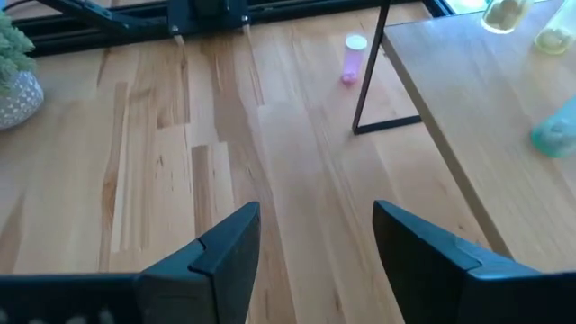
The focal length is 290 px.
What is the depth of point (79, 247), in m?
0.30
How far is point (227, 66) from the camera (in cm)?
43.1
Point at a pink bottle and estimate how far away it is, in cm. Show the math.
Pixel: (356, 43)
Endpoints: (351, 84), (357, 34)
Span in pixels = √((357 − 351)² + (84 − 34)²) = 50 px
Real span ≈ 6.7 cm
Distance from the camera = focal length × real span ÷ span in pixels = 290 × 6.7 ÷ 50 = 38.9 cm
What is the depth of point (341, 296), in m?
0.27
